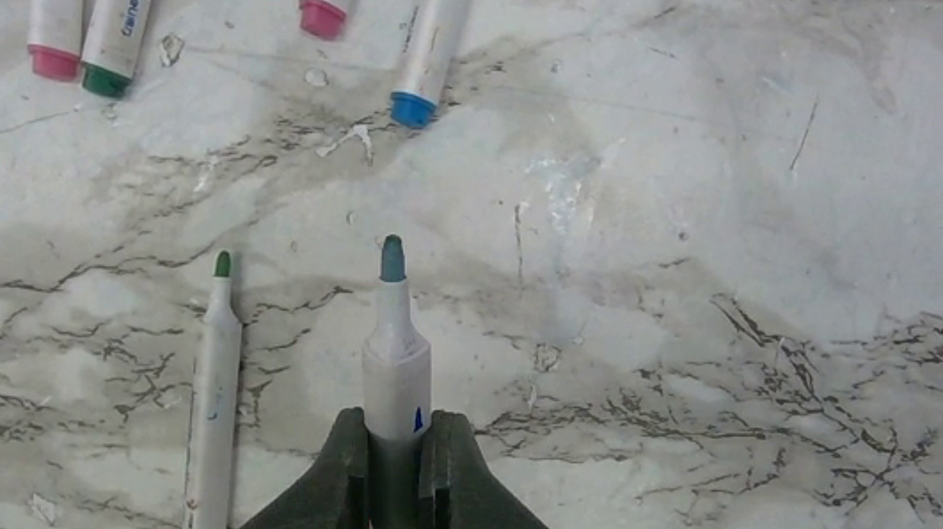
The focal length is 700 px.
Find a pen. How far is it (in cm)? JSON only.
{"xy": [448, 20], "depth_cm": 18.1}
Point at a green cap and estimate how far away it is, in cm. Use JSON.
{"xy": [102, 82], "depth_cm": 18.7}
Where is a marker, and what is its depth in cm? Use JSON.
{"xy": [396, 354], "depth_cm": 12.5}
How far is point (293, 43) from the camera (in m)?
0.192
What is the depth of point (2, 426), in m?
0.213
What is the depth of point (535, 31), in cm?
18.9
